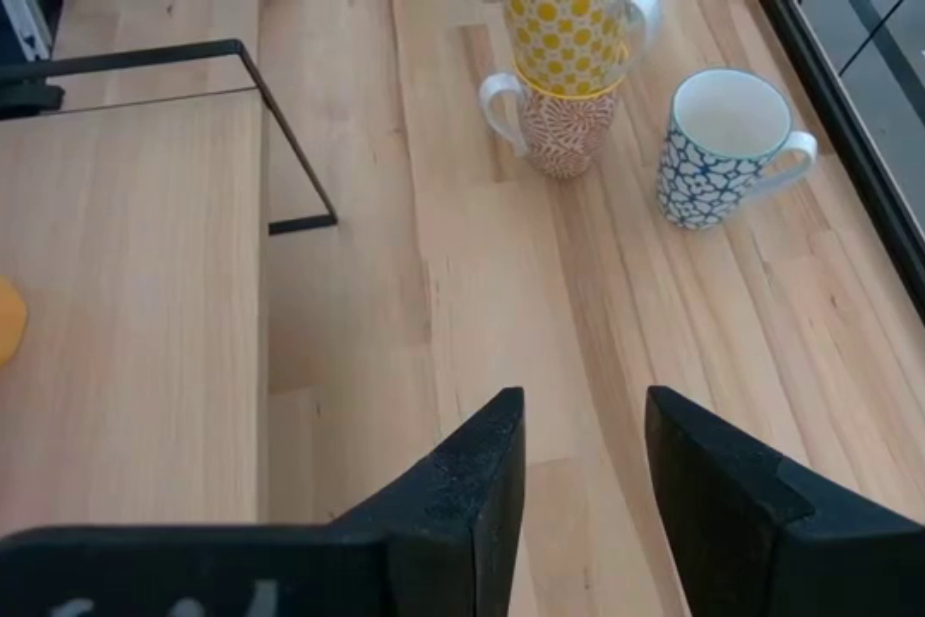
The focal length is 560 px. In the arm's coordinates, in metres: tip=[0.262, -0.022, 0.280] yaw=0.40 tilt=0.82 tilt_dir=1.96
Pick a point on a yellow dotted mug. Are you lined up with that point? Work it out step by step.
Yellow dotted mug: at (569, 36)
Where the gripper would land if lowered straight down: (551, 541)
Error right in the image ≈ 0.010 m
Error up in the image ≈ 0.285 m
Image right, in the arm's axes = (cos(yaw), sin(yaw)) = (cos(0.40), sin(0.40)) = (0.921, 0.389)
Image up, in the arm's axes = (-sin(yaw), cos(yaw)) = (-0.389, 0.921)
Move = error right × image right + error up × image up = 0.010 × (0.921, 0.389) + 0.285 × (-0.389, 0.921) = (-0.102, 0.266) m
Goal = tip + move = (0.262, -0.022) + (-0.102, 0.266) = (0.160, 0.244) m
Length of the move = √((-0.102)² + 0.266²) = 0.285 m
Lined up (within 0.02 m)? 0.285 ≥ 0.02, so no
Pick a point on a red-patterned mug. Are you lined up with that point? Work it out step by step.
Red-patterned mug: at (569, 127)
Where the gripper would land if lowered straight down: (551, 541)
Error right in the image ≈ 0.014 m
Error up in the image ≈ 0.287 m
Image right, in the arm's axes = (cos(yaw), sin(yaw)) = (cos(0.40), sin(0.40)) = (0.921, 0.389)
Image up, in the arm's axes = (-sin(yaw), cos(yaw)) = (-0.389, 0.921)
Move = error right × image right + error up × image up = 0.014 × (0.921, 0.389) + 0.287 × (-0.389, 0.921) = (-0.099, 0.270) m
Goal = tip + move = (0.262, -0.022) + (-0.099, 0.270) = (0.163, 0.248) m
Length of the move = √((-0.099)² + 0.270²) = 0.288 m
Lined up (within 0.02 m)? 0.288 ≥ 0.02, so no
